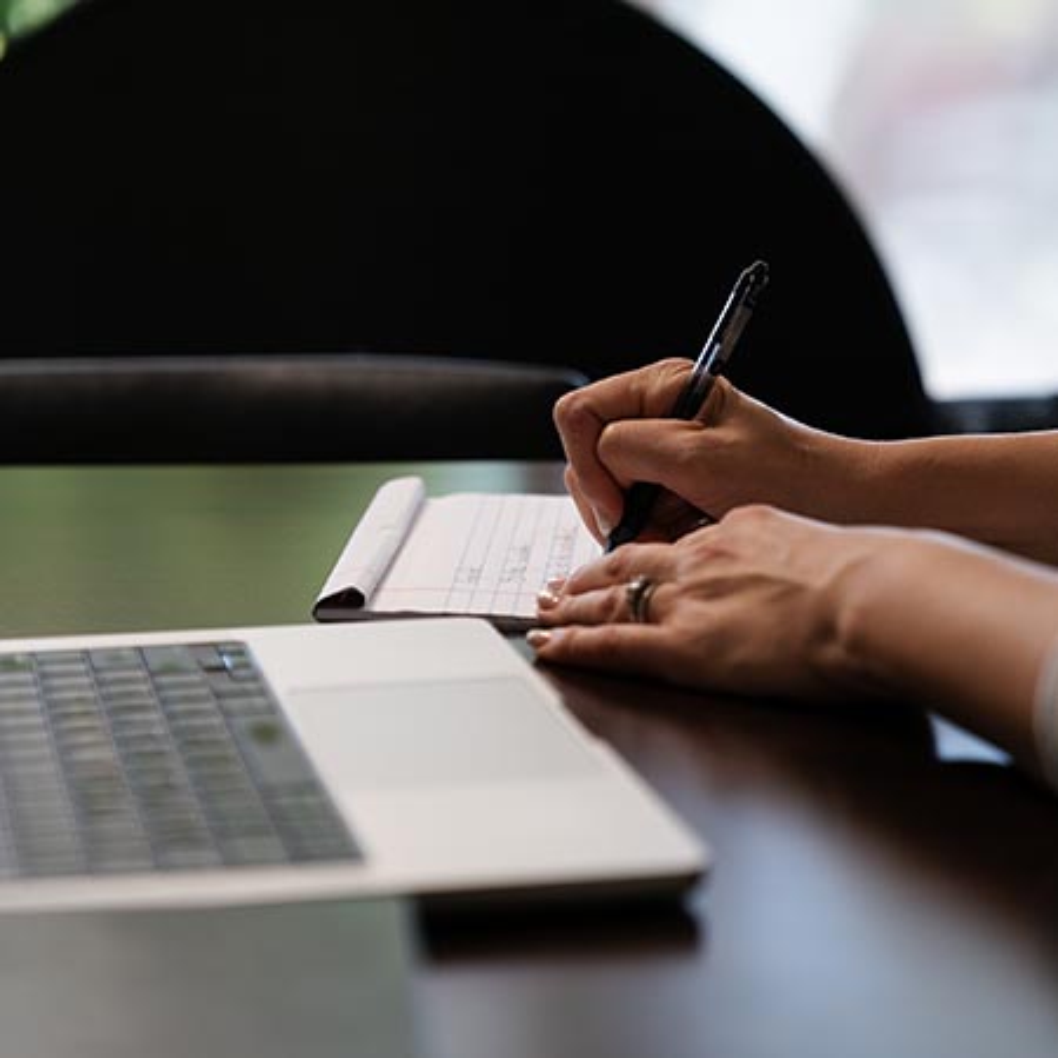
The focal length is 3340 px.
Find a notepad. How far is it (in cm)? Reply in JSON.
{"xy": [454, 556], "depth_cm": 140.1}
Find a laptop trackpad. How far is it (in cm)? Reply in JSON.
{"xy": [438, 734], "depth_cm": 111.4}
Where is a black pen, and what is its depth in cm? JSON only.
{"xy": [697, 389], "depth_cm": 140.5}
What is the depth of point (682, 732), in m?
1.158
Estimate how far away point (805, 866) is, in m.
1.041
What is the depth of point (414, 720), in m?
1.132
